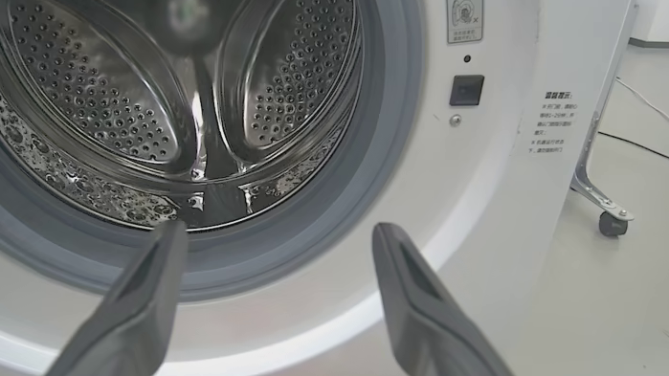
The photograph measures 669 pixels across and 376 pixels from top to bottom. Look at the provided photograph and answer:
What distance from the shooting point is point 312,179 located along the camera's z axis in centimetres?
38.5

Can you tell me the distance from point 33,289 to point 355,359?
0.868 ft

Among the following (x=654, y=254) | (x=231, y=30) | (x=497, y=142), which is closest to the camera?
(x=497, y=142)

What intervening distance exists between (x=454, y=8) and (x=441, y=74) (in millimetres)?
42

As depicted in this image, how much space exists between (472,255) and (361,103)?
15.0 cm

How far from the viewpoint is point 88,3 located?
0.558 metres

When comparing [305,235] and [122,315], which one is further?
[305,235]

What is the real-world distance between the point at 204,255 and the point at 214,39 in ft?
1.161

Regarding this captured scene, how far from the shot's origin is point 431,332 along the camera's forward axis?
7.6cm

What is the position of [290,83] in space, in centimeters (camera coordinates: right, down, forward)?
(-6.3, -14.4, 66.0)

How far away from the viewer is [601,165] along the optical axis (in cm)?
143.6

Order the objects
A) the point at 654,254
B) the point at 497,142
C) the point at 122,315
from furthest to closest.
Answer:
the point at 654,254 > the point at 497,142 > the point at 122,315

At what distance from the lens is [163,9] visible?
1.895ft

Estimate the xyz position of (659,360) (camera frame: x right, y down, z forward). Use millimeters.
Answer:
(519, 277, 778)

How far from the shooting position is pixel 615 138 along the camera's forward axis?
1.638 meters

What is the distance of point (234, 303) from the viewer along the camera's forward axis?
1.218 feet

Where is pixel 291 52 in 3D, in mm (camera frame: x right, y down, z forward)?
(-60, -184, 641)

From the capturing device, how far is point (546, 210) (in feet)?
1.238

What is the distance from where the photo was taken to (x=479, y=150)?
35.4cm

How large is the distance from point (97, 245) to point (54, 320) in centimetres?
6.7

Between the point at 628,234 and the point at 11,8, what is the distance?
1250 mm

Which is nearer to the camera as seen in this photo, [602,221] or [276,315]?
[276,315]

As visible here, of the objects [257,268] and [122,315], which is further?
[257,268]
